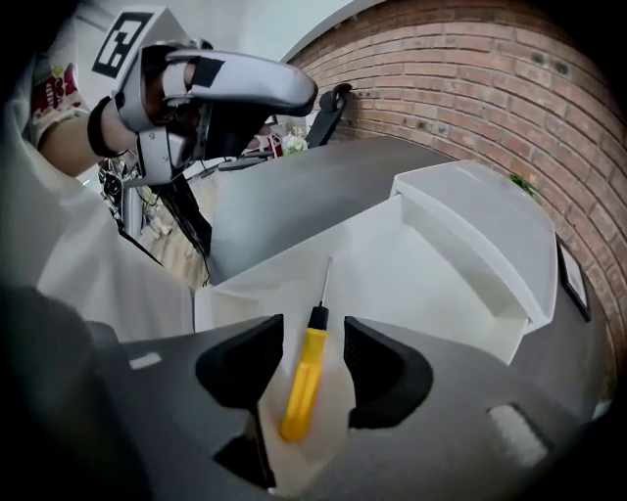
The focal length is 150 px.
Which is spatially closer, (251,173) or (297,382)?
(297,382)

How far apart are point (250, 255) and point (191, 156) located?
0.483 feet

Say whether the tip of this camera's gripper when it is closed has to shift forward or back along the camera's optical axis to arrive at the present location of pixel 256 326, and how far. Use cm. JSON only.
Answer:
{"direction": "back", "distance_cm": 3.2}

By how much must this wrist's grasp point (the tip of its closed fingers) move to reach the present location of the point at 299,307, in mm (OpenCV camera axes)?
(-7, 8, 32)

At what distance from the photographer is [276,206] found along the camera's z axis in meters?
0.275

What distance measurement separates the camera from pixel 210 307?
9.8cm

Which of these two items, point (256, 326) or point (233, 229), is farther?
point (233, 229)

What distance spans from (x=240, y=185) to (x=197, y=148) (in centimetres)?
28.6

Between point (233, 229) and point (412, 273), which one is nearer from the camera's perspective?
point (412, 273)

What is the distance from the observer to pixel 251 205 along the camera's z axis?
0.963 feet

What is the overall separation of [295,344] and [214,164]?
4195 millimetres

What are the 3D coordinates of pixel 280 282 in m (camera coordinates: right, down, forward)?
(-0.033, 0.036, 0.143)

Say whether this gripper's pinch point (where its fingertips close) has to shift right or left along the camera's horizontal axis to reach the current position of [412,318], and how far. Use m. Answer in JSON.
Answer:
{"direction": "right", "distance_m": 0.096}

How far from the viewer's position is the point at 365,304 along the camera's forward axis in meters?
0.129

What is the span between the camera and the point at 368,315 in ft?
0.402

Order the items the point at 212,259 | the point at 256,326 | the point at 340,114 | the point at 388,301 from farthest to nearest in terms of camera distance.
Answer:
the point at 340,114 > the point at 212,259 > the point at 388,301 > the point at 256,326

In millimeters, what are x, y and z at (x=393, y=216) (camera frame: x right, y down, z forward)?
(89, -33, 153)

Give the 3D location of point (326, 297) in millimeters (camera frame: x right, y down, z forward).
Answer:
(12, 51, 140)

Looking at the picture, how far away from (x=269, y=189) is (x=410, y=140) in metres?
0.662

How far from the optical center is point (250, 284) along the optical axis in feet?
0.417

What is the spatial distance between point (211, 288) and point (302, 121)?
180.4 cm

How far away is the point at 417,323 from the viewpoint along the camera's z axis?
0.107 meters

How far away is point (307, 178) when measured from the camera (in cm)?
34.1

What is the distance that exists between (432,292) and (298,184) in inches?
12.55

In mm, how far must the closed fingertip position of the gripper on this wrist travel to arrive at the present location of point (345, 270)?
67

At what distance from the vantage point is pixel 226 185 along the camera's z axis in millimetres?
401

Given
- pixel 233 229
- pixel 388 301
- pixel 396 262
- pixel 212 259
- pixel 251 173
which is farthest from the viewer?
pixel 251 173
